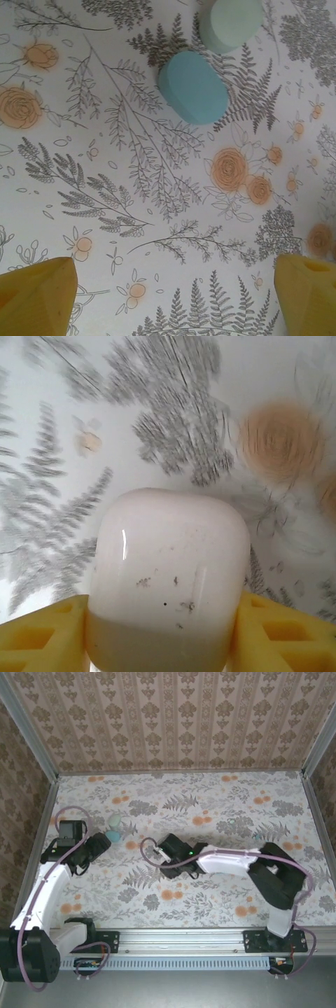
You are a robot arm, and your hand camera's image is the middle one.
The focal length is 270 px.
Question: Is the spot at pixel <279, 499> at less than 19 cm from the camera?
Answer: yes

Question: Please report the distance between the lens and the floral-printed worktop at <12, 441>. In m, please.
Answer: It's 0.124 m away.

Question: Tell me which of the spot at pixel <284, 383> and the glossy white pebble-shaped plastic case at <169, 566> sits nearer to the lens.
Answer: Pretty sure it's the glossy white pebble-shaped plastic case at <169, 566>.

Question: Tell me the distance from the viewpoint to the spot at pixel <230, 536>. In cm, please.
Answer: Around 7.4 cm.

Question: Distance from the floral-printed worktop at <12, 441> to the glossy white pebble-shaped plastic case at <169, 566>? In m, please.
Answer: Looks like 0.101 m.

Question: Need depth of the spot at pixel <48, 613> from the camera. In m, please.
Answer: Maybe 0.075 m.

